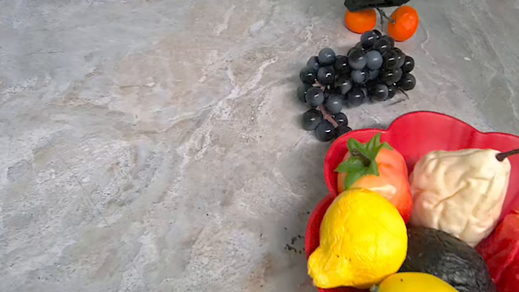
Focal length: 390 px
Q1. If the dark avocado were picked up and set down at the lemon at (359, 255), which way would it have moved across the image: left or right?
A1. left

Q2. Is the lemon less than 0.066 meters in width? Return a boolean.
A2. true

